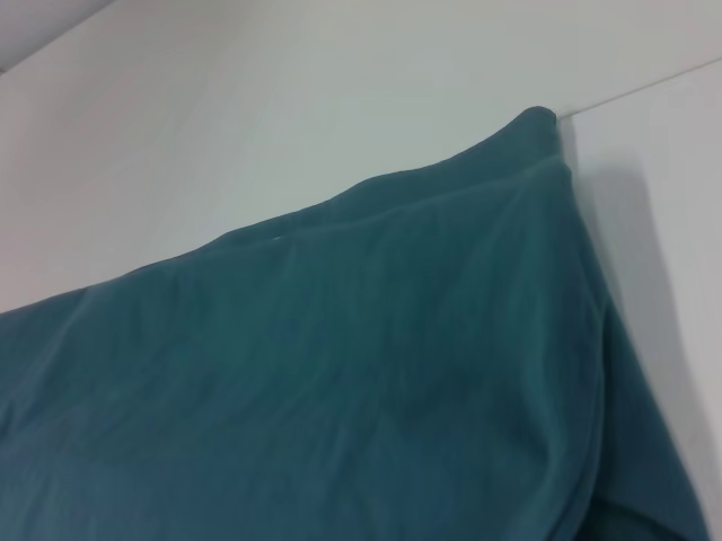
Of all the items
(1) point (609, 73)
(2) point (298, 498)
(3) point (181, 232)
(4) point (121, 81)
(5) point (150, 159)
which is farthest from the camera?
(4) point (121, 81)

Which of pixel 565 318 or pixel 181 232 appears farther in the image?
pixel 181 232

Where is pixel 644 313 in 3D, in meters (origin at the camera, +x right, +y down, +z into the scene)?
(0.101, 0.015, 0.250)

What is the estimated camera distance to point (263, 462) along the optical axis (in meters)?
0.301

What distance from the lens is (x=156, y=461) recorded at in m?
0.346

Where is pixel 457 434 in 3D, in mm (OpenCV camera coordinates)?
(34, 61, 258)

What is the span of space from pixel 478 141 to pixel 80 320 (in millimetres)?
299

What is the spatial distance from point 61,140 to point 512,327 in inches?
24.60

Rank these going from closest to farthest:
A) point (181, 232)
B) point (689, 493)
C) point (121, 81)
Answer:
1. point (689, 493)
2. point (181, 232)
3. point (121, 81)

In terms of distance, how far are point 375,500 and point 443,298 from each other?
3.58 inches

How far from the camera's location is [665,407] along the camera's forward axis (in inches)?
8.93

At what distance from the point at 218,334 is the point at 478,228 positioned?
158 millimetres

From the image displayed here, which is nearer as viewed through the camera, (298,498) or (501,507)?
(501,507)

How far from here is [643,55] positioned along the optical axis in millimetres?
332

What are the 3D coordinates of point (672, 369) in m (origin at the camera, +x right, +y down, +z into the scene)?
(0.103, 0.033, 0.233)

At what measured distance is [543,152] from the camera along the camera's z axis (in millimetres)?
322

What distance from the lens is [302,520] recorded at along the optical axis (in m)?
0.271

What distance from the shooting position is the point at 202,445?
329mm

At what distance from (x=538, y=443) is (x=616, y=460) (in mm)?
26

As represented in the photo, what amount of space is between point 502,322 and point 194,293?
0.213 metres

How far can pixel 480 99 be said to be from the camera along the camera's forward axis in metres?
0.382

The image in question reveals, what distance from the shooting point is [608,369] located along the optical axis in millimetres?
241

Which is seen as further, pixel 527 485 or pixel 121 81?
pixel 121 81
